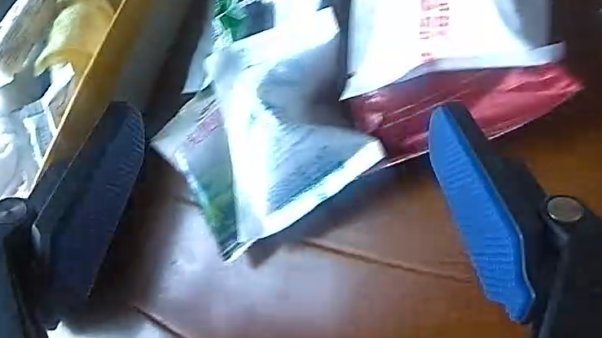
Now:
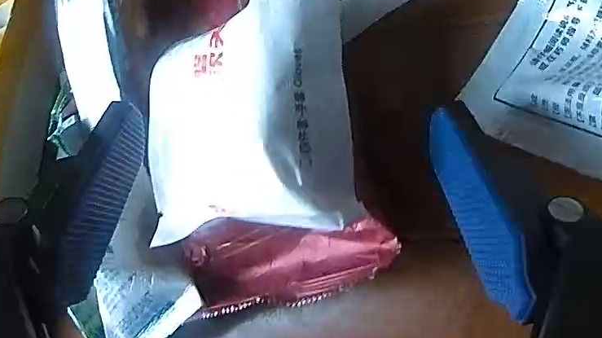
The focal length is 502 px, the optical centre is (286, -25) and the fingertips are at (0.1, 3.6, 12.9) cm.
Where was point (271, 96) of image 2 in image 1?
out of view
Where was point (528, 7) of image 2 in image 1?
out of view
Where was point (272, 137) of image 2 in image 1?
out of view
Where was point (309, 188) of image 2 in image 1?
[521, 32]
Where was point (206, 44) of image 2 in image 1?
out of view
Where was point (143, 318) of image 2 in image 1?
[302, 181]
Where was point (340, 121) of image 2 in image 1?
out of view
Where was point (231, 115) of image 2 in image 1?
out of view
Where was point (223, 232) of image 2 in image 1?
[423, 86]
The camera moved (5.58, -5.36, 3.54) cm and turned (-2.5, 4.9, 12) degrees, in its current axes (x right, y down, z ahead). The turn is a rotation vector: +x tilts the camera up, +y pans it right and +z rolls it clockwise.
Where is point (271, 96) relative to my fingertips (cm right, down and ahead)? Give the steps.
Same point in image 1: out of view, so can't triangulate
Depth by eye ≈ 12.0 cm
Right of the camera = (x - centre x) * depth / focal length = (271 - 286) * 12.0 / 502 = -0.4 cm
Down from the camera = (y - centre y) * depth / focal length = (96 - (-25)) * 12.0 / 502 = 2.9 cm
Offset = (right, down, depth) - fingertips = (-0.4, 2.9, 12.0) - (0.1, 3.6, 12.9) = (-0.5, -0.7, -0.9) cm
Would the fingertips close on that exact spot? yes
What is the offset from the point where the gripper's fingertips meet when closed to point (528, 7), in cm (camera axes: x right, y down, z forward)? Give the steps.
Same point in image 1: out of view, so can't triangulate
Depth by eye ≈ 13.2 cm
Right of the camera ≈ 6.9 cm
Down from the camera ≈ 0.9 cm
Offset = (right, down, depth) - fingertips = (6.9, 0.9, 13.2) - (0.1, 3.6, 12.9) = (6.8, -2.7, 0.3) cm
Would the fingertips close on that exact spot? no
